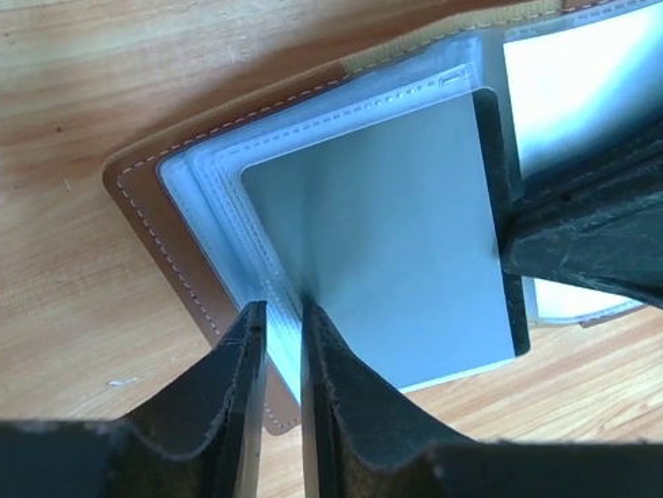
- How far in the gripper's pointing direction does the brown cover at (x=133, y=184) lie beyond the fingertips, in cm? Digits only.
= 1.3
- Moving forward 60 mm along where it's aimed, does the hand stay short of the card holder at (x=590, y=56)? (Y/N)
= N
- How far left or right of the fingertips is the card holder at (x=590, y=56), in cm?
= 6.4 right
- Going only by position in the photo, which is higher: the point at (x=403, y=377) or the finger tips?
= the finger tips
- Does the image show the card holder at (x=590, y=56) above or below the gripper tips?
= above
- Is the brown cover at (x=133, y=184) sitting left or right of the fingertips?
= left
